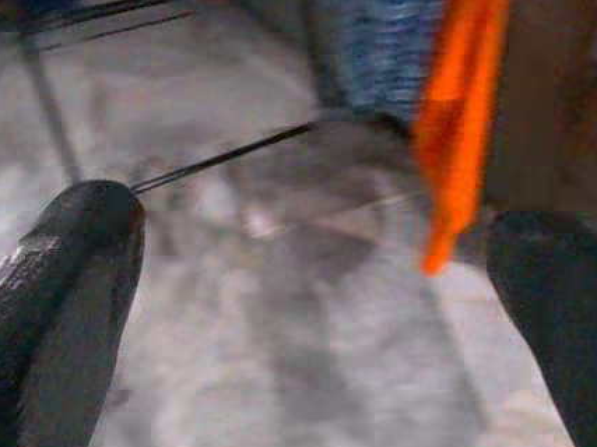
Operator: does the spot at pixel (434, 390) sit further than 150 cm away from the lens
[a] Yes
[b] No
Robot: b
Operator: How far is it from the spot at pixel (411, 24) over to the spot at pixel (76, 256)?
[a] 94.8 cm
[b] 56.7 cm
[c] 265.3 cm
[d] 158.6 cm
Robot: b
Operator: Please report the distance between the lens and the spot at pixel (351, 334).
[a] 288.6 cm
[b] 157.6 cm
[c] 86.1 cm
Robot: c
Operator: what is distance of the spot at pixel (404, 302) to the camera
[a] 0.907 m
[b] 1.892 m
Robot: a
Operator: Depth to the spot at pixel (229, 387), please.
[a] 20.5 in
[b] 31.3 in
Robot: b
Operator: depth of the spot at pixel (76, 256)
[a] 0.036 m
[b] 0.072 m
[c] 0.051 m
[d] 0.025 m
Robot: b
